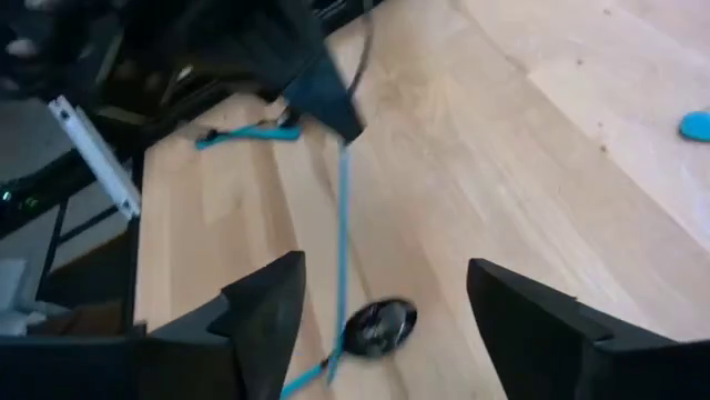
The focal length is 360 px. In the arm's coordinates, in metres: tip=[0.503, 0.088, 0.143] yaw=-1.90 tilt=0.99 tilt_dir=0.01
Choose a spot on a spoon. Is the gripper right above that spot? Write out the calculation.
Spoon: at (377, 326)
Spot straight below the gripper: (481, 343)
Gap right in the image ≈ -0.064 m
Gap up in the image ≈ 0.014 m
Image right, in the arm's axes = (cos(yaw), sin(yaw)) = (cos(-1.90), sin(-1.90)) = (-0.323, -0.946)
Image up, in the arm's axes = (-sin(yaw), cos(yaw)) = (0.946, -0.323)
Move = gap right * image right + gap up * image up = -0.064 * (-0.323, -0.946) + 0.014 * (0.946, -0.323) = (0.034, 0.056) m
New position = tip + move = (0.503, 0.088) + (0.034, 0.056) = (0.537, 0.144) m
Length of the move = sqrt(0.034^2 + 0.056^2) = 0.066 m
Lined up (within 0.02 m)? 0.066 >= 0.02, so no
